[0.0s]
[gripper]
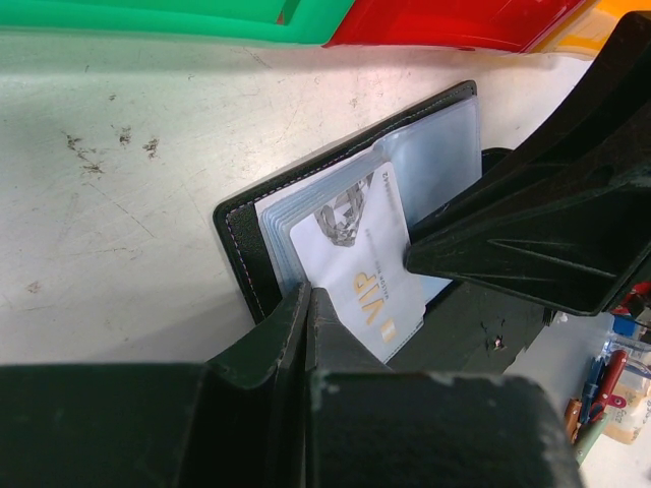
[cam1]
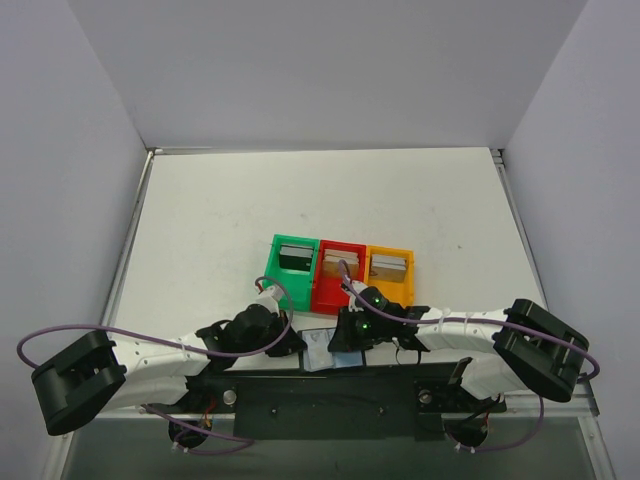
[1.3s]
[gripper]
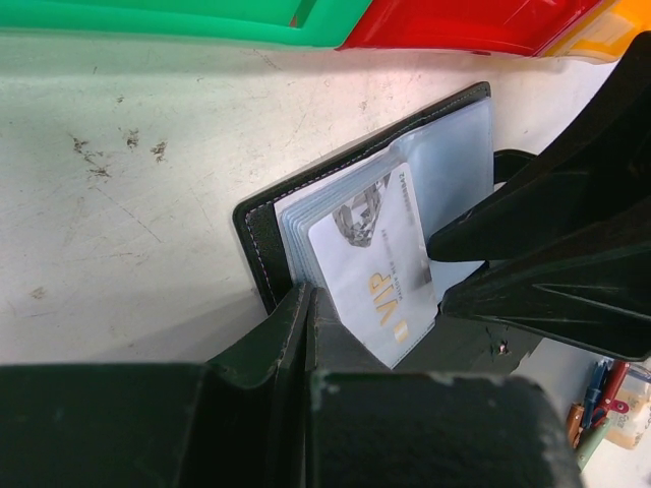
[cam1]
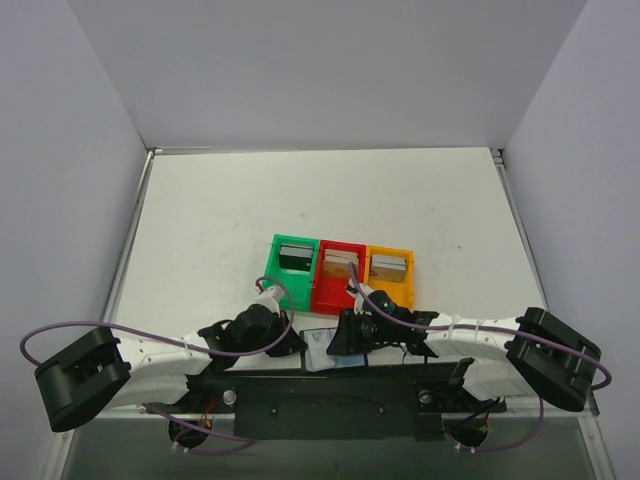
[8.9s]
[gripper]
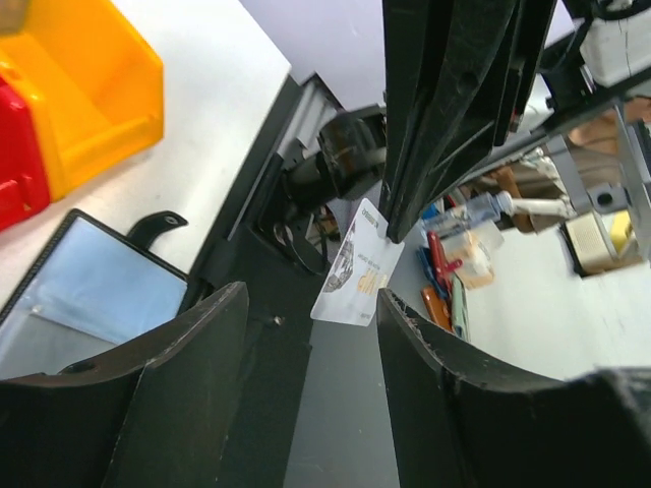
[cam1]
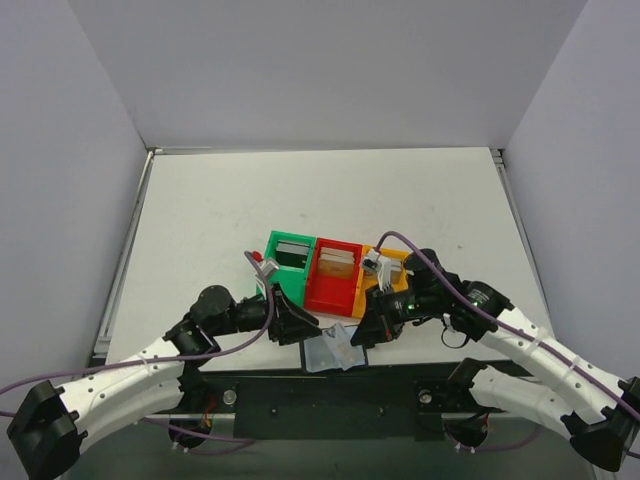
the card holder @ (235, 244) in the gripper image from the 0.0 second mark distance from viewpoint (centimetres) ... 13.3
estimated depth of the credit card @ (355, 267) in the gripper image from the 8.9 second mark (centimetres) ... 18.2
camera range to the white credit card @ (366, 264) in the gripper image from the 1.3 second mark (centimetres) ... 15.9
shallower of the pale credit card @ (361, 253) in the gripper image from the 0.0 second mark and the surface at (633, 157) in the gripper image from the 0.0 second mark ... surface at (633, 157) in the gripper image from the 0.0 second mark
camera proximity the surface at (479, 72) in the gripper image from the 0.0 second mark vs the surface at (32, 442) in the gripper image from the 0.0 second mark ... surface at (32, 442) in the gripper image from the 0.0 second mark
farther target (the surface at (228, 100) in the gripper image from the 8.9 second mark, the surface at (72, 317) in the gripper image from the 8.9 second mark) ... surface at (228, 100) in the gripper image from the 8.9 second mark
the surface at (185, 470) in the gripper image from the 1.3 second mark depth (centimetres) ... 3.2
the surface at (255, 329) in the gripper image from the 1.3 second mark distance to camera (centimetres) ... 9.9
